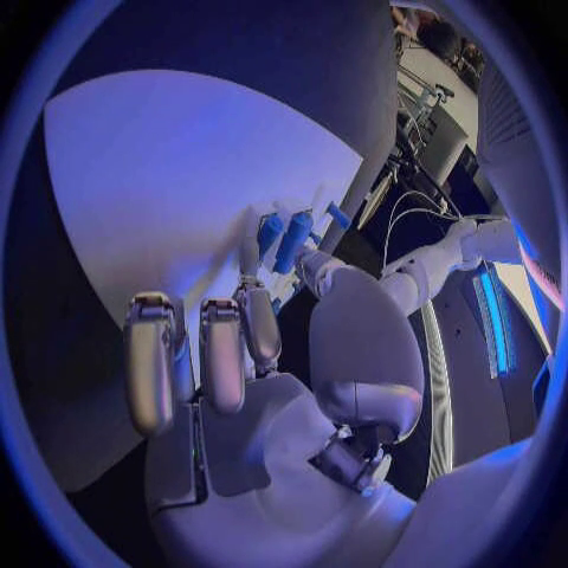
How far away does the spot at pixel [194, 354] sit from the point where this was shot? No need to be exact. 7 inches
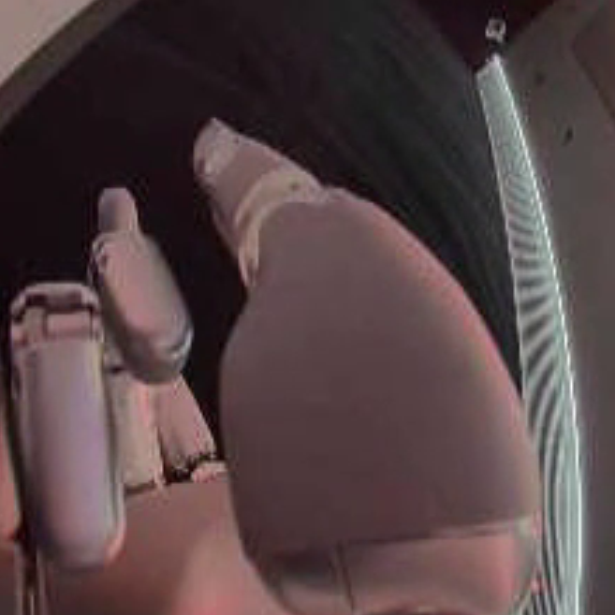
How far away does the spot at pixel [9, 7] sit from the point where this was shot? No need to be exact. 5 inches
